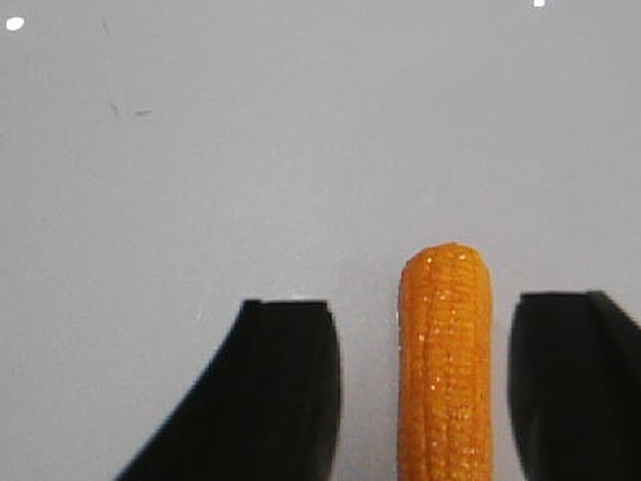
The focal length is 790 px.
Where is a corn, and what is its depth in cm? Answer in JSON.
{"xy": [445, 444], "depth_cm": 30.7}
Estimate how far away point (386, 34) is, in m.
0.559
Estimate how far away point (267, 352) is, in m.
0.102
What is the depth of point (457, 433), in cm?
31.1
